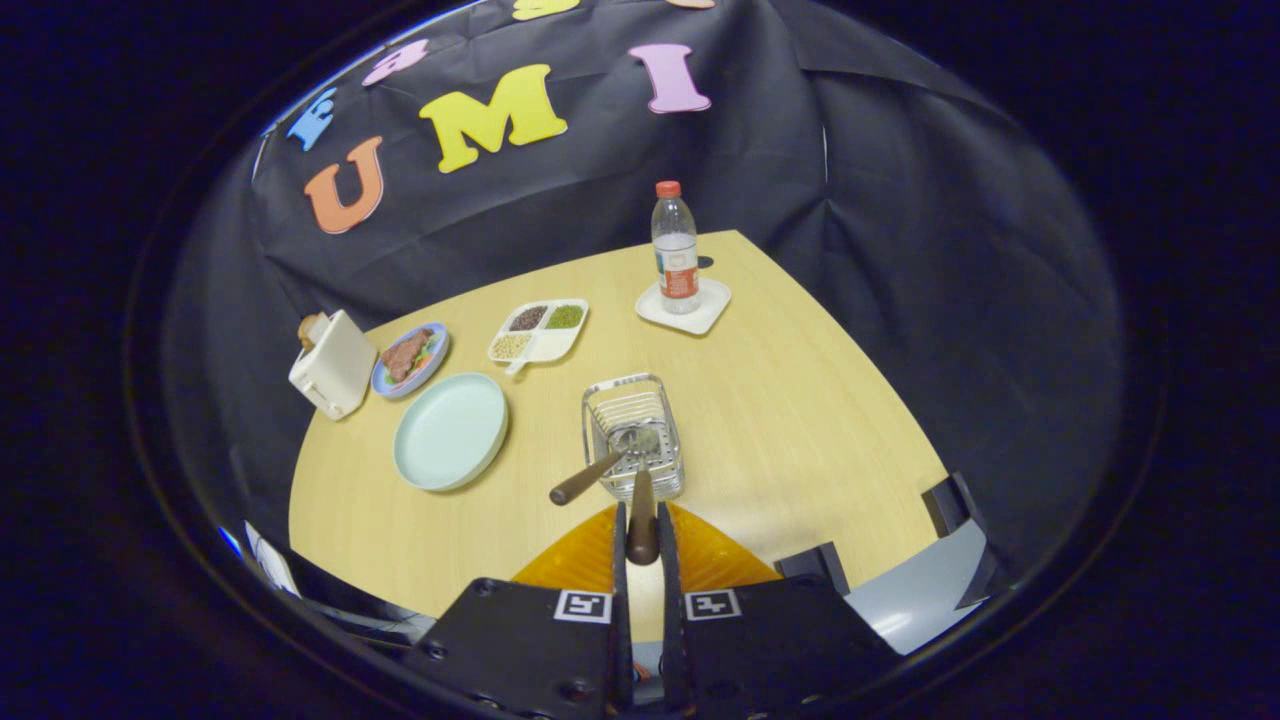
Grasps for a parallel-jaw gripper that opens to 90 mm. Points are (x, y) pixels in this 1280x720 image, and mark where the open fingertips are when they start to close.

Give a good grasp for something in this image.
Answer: [[477, 416], [518, 417]]

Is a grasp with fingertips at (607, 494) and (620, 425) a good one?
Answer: No

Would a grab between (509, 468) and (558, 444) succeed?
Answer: No

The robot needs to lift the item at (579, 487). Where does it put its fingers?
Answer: [[564, 475], [611, 481]]

